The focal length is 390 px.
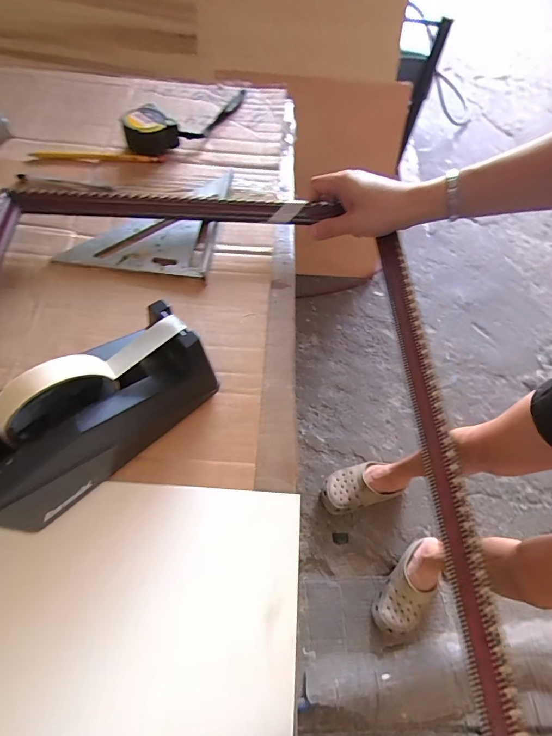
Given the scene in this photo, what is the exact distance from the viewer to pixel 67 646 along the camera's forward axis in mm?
309

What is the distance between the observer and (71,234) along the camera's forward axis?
486 millimetres

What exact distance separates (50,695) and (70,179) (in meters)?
0.557

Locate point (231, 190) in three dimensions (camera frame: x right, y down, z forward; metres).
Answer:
(-0.061, -0.240, 0.529)

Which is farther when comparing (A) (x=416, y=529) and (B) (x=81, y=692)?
(A) (x=416, y=529)

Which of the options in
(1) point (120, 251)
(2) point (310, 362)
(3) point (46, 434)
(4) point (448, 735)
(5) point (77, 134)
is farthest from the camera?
(2) point (310, 362)

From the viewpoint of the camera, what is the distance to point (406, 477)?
1.036 m

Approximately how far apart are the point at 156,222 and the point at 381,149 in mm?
1270

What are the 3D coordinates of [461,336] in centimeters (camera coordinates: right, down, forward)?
(66.0, -11.3, 139.5)

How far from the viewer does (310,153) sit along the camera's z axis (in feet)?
4.365

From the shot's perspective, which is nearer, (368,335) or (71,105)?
(71,105)

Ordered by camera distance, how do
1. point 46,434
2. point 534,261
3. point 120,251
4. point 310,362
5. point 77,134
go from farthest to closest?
point 534,261
point 310,362
point 77,134
point 120,251
point 46,434

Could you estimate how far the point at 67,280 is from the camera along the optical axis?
1.462 feet

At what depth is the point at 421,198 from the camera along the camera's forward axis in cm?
41.4

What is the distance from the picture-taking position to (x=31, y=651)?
304 millimetres

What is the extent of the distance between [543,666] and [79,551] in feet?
3.746

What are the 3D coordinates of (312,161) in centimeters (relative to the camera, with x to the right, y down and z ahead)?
(12.8, -71.8, 136.6)

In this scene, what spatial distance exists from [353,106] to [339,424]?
100.3cm

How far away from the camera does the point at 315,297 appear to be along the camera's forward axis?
4.613ft

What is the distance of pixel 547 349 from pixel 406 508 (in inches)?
31.82

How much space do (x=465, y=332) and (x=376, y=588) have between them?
2.947 ft

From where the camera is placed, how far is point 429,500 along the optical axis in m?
1.106

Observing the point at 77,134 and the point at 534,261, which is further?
the point at 534,261
